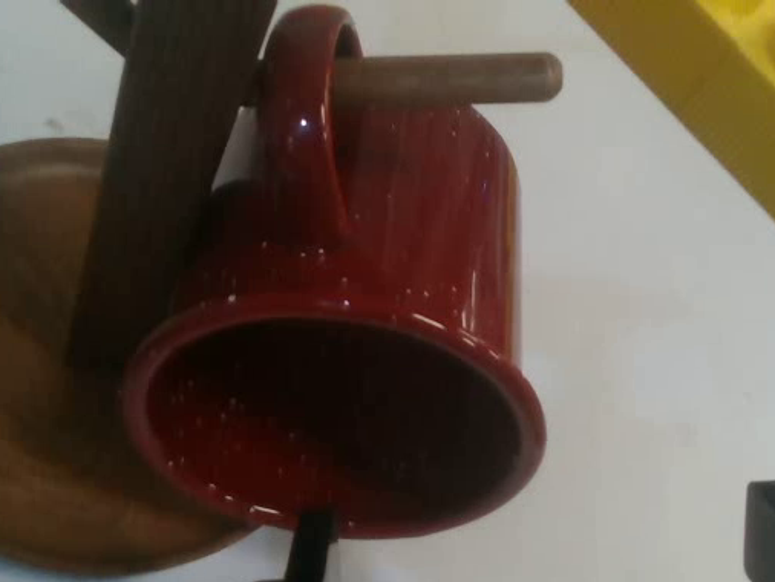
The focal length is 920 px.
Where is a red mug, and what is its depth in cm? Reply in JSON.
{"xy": [330, 368], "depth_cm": 27.8}
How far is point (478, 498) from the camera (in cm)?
23.2
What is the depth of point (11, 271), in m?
0.28
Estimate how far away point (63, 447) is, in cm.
25.9
